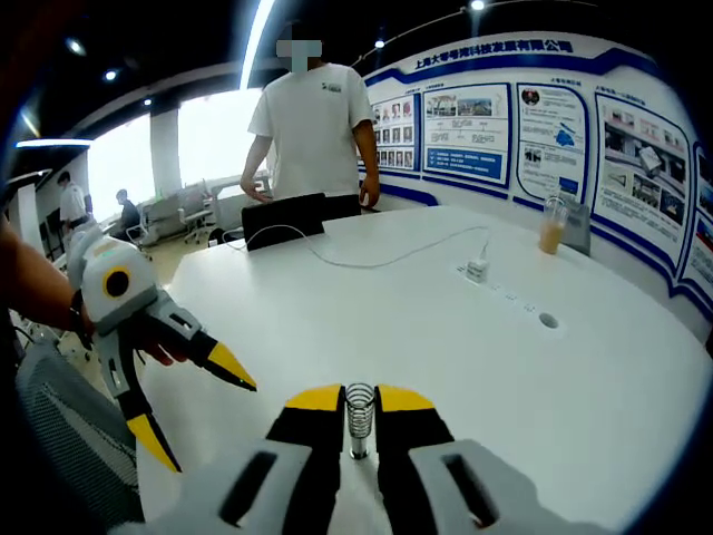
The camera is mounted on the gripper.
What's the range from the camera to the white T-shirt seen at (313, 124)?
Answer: 77.0 centimetres.
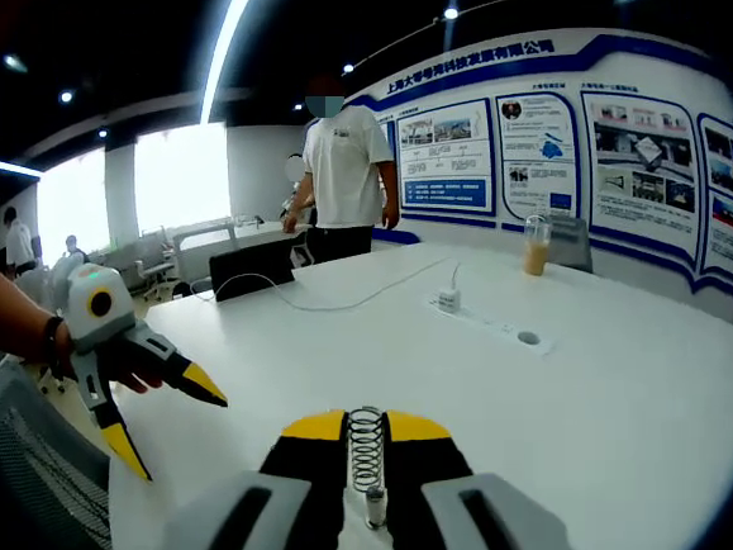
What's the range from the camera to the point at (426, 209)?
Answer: 277.5 centimetres.
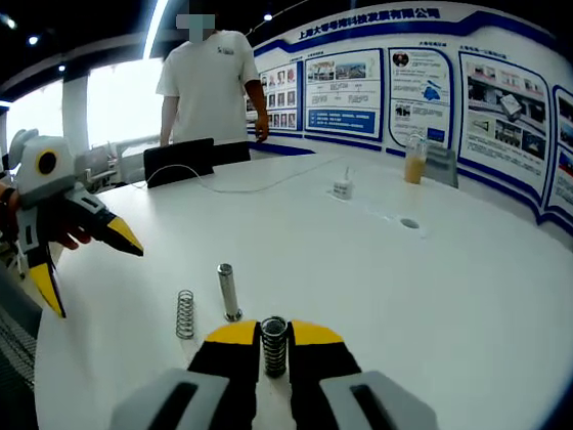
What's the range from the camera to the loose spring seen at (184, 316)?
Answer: 17.1 centimetres.
